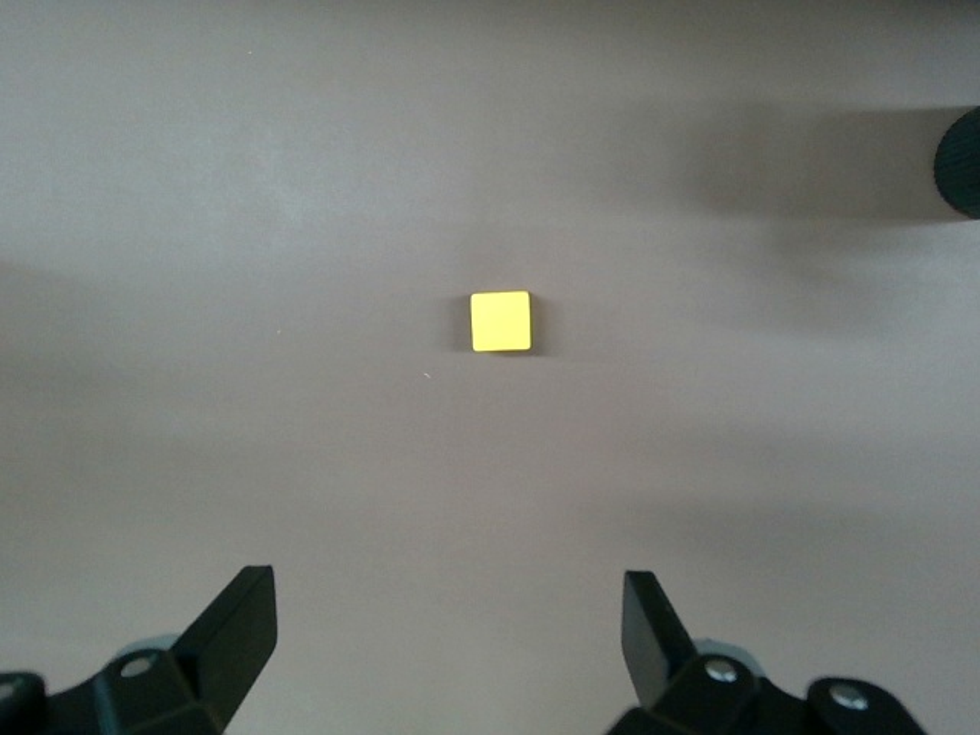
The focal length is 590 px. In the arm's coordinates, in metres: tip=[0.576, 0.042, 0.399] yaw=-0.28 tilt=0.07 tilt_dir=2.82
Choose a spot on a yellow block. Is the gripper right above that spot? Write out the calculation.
Yellow block: pixel (501, 314)
Spot straight below the gripper: (509, 384)
Error right in the picture ≈ -0.004 m
Error up in the picture ≈ 0.068 m
Picture right, in the arm's axes = (cos(yaw), sin(yaw)) = (cos(-0.28), sin(-0.28)) = (0.961, -0.276)
Picture up, in the arm's axes = (-sin(yaw), cos(yaw)) = (0.276, 0.961)
Move = error right × picture right + error up × picture up = -0.004 × (0.961, -0.276) + 0.068 × (0.276, 0.961) = (0.015, 0.066) m
Goal = tip + move = (0.576, 0.042) + (0.015, 0.066) = (0.591, 0.108) m
Distance to move = √(0.015² + 0.066²) = 0.068 m
Lined up (within 0.02 m)? 0.068 ≥ 0.02, so no
